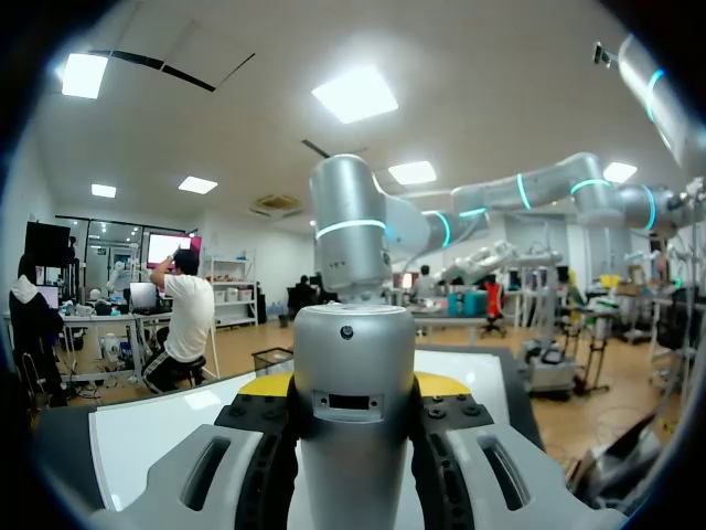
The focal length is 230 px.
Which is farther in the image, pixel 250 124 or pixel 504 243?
pixel 250 124

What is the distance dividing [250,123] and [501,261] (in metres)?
2.631

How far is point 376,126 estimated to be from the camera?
2166mm

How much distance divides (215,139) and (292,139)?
956 mm

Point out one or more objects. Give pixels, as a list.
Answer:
- probe (353, 424)

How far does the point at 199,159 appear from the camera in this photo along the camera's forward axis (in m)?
2.343

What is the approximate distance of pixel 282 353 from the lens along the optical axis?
43.8 centimetres

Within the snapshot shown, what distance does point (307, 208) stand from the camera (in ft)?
15.730

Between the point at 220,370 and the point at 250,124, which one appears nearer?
the point at 250,124

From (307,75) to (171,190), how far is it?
3346mm

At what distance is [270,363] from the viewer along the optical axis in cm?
37.8

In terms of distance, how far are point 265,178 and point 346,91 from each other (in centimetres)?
219.9

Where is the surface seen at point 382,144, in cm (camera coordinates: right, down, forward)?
(28.6, -156.8, 252.5)

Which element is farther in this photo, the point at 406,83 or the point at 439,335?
the point at 439,335

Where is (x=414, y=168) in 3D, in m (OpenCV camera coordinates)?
(0.806, -1.521, 3.088)

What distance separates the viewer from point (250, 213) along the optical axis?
4.821 meters

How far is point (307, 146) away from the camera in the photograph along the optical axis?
8.110 ft

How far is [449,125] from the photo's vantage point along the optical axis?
2025 mm
